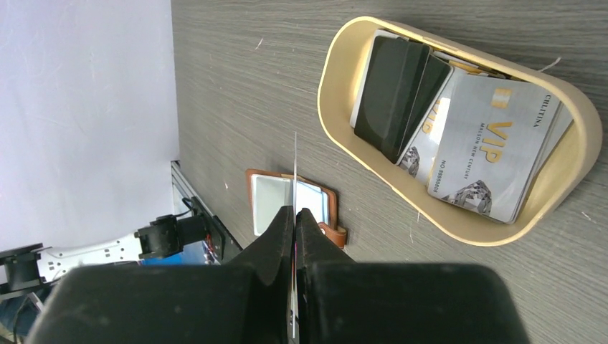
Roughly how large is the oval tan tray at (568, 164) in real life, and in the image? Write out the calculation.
Real size: about 18.9 cm
Edge pixels: (318, 92), (577, 183)
Size in the image = sqrt((577 - 318)^2 + (183 - 92)^2) = 275 px
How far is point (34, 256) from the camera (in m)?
0.60
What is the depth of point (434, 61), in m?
0.21
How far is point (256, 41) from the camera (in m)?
0.43
